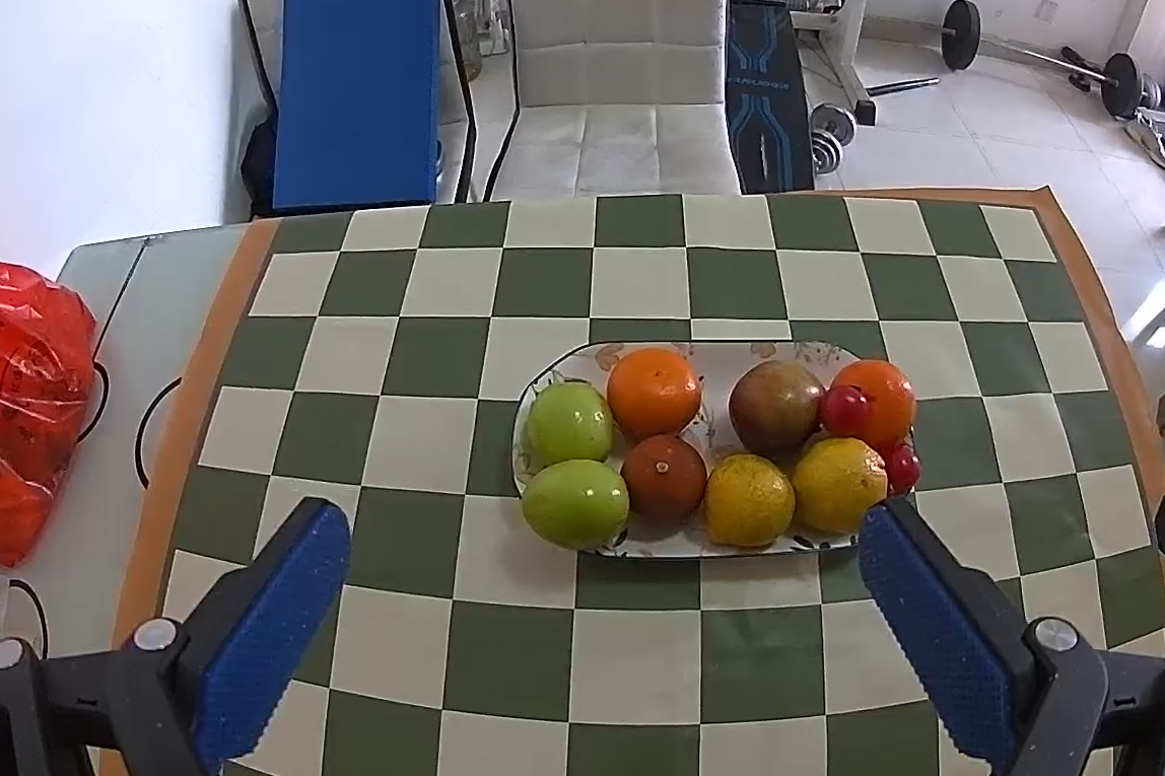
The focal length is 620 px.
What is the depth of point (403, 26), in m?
0.917
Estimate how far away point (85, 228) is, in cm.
62.1
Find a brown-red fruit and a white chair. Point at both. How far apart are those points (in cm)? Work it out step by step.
Brown-red fruit: pixel (772, 409), depth ≈ 37.5 cm
White chair: pixel (616, 47), depth ≈ 107.2 cm
Difference in the image plane ≈ 56.3 cm
Depth difference = 107.2 - 37.5 = 69.7 cm
Distance = √(difference in the image plane² + depth difference²) = √(56.3² + 69.7²) = 89.6 cm
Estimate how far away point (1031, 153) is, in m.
1.729
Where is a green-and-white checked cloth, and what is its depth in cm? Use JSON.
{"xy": [655, 656], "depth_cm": 34.5}
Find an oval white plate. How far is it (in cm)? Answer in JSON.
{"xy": [786, 547], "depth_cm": 35.6}
